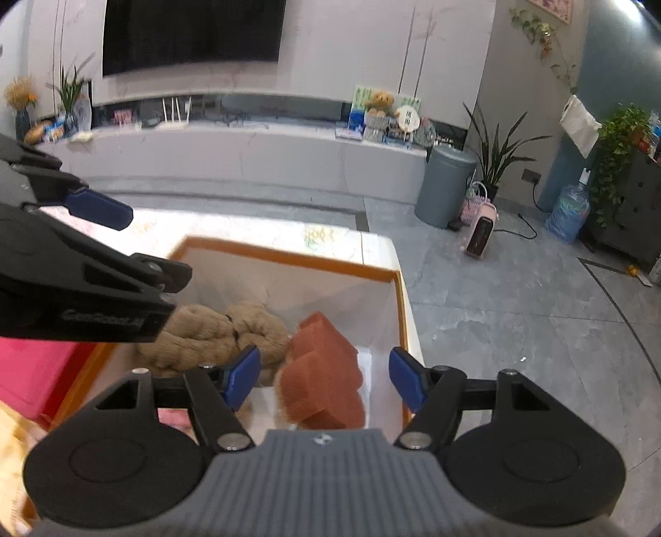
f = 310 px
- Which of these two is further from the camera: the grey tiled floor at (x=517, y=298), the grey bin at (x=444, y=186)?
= grey bin
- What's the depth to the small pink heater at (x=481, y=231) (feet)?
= 4.0
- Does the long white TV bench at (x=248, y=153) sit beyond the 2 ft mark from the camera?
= Yes
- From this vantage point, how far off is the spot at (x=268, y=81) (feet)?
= 4.9
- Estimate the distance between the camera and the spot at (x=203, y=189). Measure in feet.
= 5.1
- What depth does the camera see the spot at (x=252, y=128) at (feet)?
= 4.9
